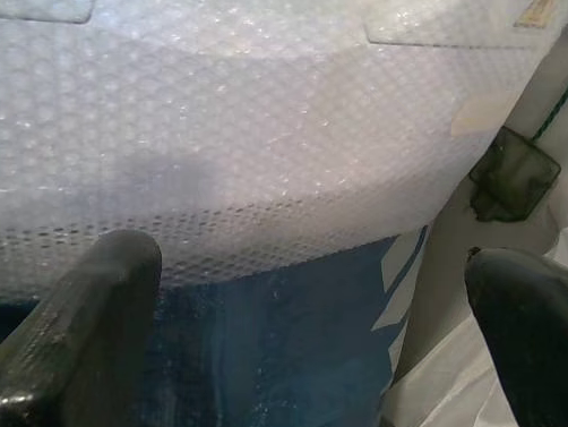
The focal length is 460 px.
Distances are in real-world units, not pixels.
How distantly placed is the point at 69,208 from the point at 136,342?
168 millimetres

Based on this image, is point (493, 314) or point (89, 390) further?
point (493, 314)

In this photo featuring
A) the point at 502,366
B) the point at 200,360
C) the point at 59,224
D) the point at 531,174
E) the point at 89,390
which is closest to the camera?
the point at 89,390

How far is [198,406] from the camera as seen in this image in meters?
0.382

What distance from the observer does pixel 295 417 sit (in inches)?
18.10

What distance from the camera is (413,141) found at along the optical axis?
1.091ft

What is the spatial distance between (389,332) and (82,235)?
0.370 m

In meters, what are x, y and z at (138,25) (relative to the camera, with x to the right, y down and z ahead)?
(-0.061, -0.078, 0.188)

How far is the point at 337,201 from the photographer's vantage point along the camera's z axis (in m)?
0.328

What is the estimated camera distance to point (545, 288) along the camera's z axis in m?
0.076

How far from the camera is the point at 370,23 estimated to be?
0.808 ft

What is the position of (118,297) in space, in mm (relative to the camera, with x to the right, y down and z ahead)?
(-26, 13, 73)

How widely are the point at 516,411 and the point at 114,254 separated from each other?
78 millimetres

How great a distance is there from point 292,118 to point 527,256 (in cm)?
18.2

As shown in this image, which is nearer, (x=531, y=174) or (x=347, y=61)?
(x=347, y=61)

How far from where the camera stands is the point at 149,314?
93 mm

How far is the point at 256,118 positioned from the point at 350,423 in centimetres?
41.2

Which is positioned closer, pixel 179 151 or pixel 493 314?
pixel 493 314

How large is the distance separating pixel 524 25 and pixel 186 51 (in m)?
0.253

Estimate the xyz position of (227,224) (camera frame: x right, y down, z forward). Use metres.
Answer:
(-0.035, 0.007, 0.288)

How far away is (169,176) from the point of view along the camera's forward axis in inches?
9.48

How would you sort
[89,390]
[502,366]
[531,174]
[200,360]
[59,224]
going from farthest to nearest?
[531,174], [200,360], [59,224], [502,366], [89,390]

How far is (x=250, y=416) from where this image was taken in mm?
420
